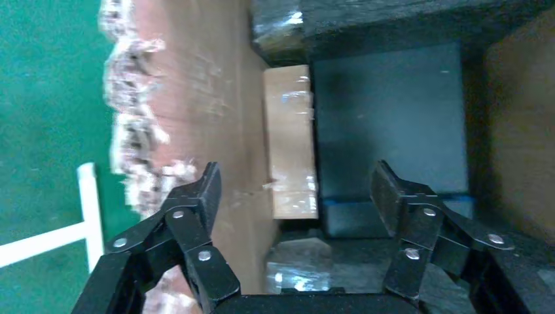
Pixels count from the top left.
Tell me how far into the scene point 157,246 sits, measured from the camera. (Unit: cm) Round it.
10 centimeters.
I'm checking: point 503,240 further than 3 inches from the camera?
Yes.
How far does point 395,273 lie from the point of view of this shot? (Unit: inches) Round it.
3 inches.
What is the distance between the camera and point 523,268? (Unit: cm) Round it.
8 centimeters.
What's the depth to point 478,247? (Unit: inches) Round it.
4 inches.
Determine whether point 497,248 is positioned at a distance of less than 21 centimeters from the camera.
Yes.
